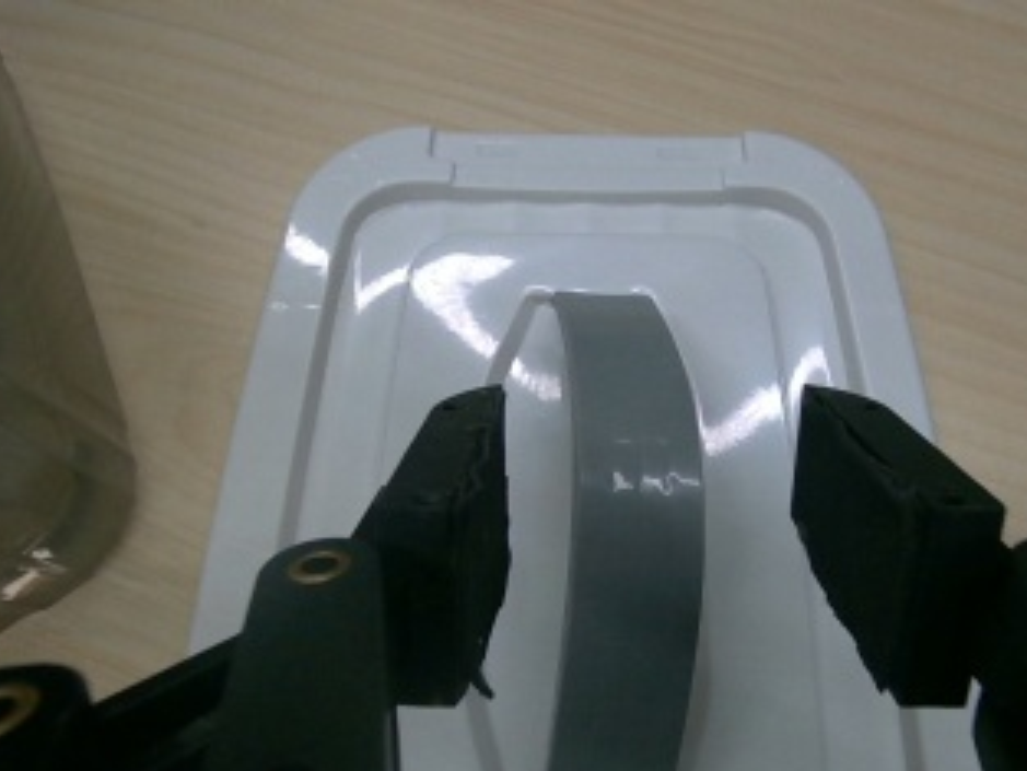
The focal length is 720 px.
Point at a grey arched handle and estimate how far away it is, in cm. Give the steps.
Location: (628, 477)
Endpoints: (574, 539), (705, 540)
Size in the image = √((705 − 574)² + (540 − 539)²) = 131 px
Actual size ≈ 2.3 cm
Distance = focal length × actual size ÷ size in the image = 720 × 2.3 ÷ 131 = 12.6 cm
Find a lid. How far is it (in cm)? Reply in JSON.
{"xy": [385, 408], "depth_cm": 17.9}
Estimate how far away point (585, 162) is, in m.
0.21
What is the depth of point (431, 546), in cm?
7.2
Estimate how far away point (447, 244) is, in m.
0.20
